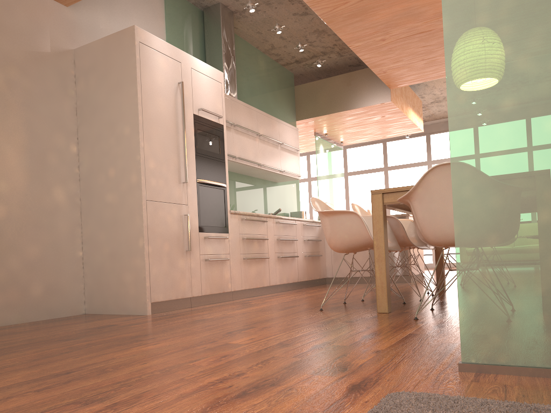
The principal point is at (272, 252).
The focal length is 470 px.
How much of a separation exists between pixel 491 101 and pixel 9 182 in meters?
3.34

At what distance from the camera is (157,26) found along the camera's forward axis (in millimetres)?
5009

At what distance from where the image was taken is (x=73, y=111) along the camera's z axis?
404 cm

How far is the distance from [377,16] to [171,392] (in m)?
4.61

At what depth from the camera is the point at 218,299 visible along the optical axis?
4.51 metres

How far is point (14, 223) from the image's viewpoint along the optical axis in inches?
139

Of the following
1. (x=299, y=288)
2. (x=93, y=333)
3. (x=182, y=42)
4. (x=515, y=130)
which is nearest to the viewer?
(x=515, y=130)

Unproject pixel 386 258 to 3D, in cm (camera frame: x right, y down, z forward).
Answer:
(74, 4, 310)

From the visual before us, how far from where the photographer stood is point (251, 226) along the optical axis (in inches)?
199

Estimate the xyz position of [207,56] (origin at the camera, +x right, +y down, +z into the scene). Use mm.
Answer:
(-761, -2321, 5608)

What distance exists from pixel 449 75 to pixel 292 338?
52.5 inches

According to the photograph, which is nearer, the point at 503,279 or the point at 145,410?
the point at 145,410

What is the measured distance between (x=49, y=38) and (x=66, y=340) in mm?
2673

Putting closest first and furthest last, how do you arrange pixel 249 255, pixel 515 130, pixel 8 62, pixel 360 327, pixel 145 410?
pixel 145 410 → pixel 515 130 → pixel 360 327 → pixel 8 62 → pixel 249 255

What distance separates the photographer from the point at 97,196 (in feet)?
13.0

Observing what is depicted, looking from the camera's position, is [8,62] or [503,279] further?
[8,62]

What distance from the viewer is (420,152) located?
36.3 ft

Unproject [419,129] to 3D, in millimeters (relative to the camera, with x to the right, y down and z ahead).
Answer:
(2695, -2236, 8646)

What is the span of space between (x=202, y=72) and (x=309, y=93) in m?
3.51

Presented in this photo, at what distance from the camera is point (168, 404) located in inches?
51.4

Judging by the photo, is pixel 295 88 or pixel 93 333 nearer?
pixel 93 333

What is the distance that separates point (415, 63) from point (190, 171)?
3.55m

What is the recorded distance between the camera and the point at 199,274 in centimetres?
427
